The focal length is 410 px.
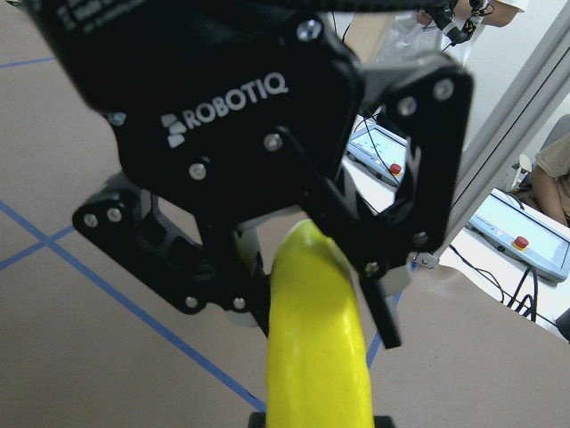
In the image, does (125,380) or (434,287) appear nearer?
(125,380)

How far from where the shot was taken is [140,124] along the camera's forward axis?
0.118 meters

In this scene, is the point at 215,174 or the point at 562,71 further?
the point at 562,71

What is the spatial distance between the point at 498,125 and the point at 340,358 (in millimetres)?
515

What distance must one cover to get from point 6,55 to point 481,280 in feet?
3.480

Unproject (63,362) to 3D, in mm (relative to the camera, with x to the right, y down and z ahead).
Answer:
(-216, 146, 398)

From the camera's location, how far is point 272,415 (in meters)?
0.131

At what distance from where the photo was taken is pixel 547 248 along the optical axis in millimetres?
1027

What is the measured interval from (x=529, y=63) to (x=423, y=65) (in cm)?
50.0

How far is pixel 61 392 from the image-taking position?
378mm

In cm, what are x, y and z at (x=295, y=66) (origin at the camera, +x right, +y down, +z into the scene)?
(0.3, -3.8, 10.7)

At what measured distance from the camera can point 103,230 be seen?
0.141 m

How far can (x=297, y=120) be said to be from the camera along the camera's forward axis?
0.378 feet

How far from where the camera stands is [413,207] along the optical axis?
0.412ft

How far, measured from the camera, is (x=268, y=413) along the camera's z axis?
133 millimetres

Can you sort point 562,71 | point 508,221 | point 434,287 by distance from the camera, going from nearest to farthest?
point 562,71 < point 434,287 < point 508,221

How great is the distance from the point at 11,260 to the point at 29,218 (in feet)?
0.235

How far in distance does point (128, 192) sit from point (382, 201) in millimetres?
918

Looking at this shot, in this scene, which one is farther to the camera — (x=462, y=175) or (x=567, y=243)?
(x=567, y=243)

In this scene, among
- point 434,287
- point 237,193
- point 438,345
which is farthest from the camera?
point 434,287

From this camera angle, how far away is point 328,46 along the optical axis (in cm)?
10.4

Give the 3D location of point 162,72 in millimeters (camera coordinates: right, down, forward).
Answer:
(-31, -35, 104)

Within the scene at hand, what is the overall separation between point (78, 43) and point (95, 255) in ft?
1.497
